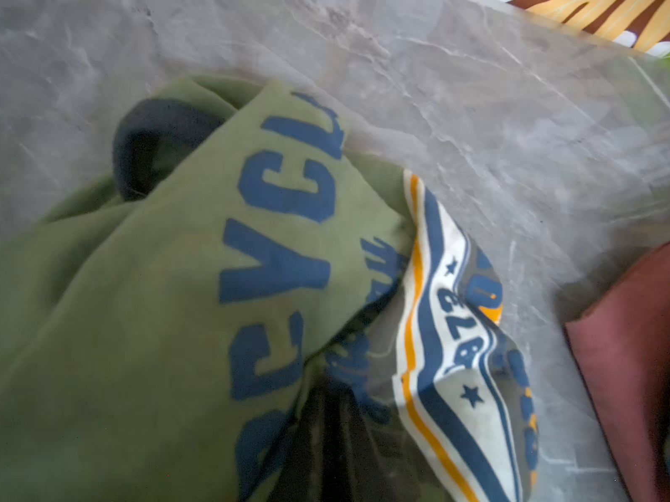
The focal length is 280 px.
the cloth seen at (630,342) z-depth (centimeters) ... 16
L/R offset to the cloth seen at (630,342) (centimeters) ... right: 17
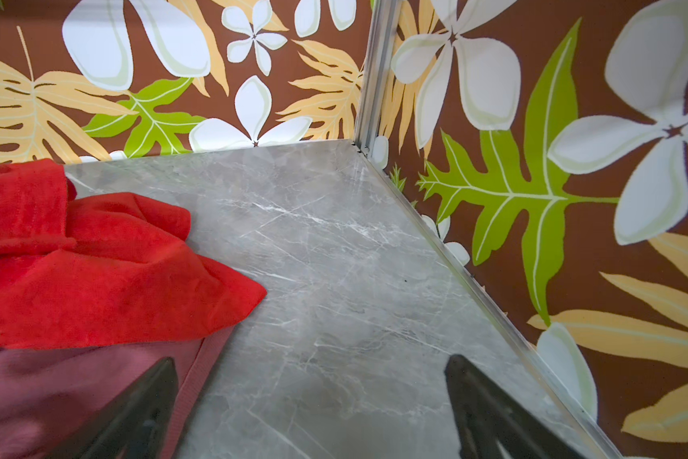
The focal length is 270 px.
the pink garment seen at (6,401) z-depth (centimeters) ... 11
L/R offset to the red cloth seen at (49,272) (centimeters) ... left: 12
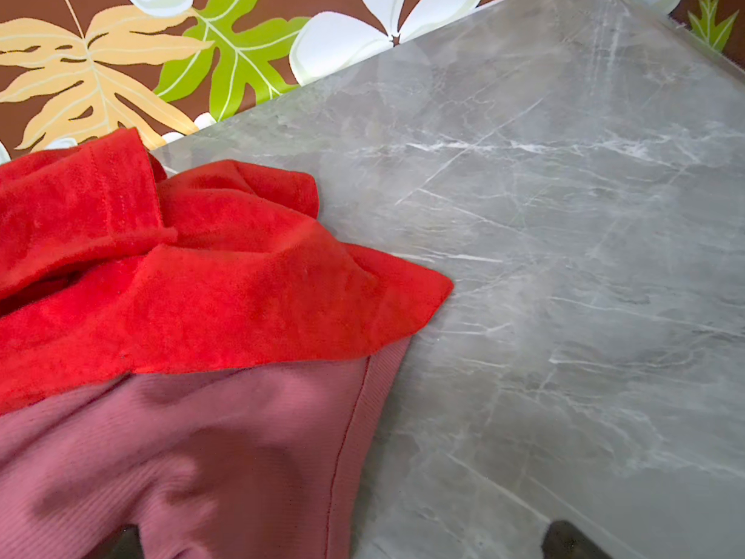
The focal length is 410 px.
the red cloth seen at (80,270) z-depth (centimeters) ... 15
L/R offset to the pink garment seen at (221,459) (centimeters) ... left: 4
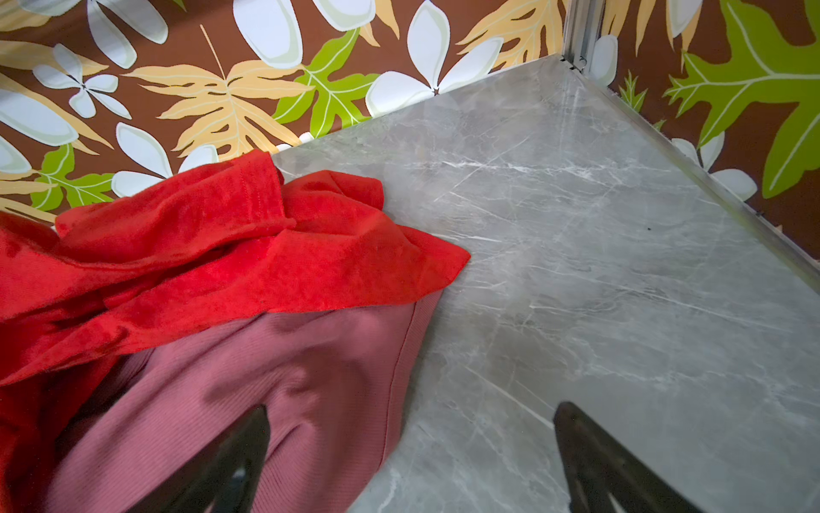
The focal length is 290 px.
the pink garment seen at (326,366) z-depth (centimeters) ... 16
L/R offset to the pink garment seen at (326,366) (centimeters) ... left: 5
